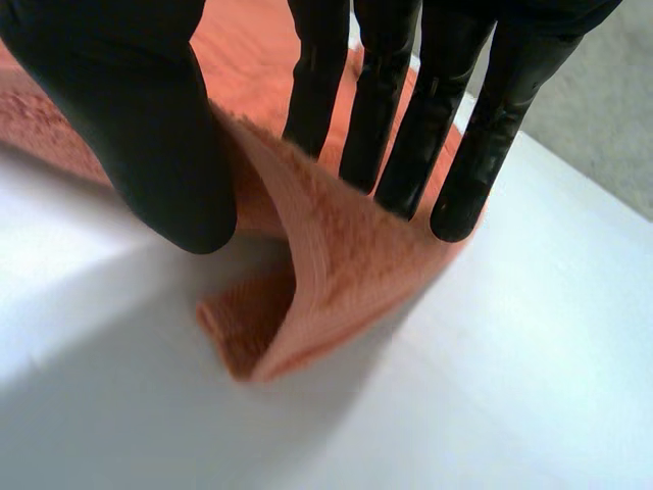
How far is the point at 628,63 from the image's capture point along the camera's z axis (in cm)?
50.7

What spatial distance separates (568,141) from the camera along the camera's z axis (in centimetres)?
57.1

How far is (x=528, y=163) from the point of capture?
1.644 ft

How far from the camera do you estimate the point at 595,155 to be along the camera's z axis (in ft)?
1.84

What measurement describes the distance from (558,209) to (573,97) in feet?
0.70

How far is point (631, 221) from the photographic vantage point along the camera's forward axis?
0.51 m

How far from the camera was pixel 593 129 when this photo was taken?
0.55m

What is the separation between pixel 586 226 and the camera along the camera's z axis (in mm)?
445

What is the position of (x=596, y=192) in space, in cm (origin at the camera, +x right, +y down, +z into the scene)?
(36.3, -6.5, 52.9)

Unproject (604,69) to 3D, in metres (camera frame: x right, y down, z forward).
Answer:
(0.369, -0.225, 0.522)

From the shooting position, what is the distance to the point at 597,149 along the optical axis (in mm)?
557

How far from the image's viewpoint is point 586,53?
1.724ft

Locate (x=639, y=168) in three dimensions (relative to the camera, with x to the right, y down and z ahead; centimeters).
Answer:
(43.1, -9.9, 54.2)

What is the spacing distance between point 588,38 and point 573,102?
80 millimetres
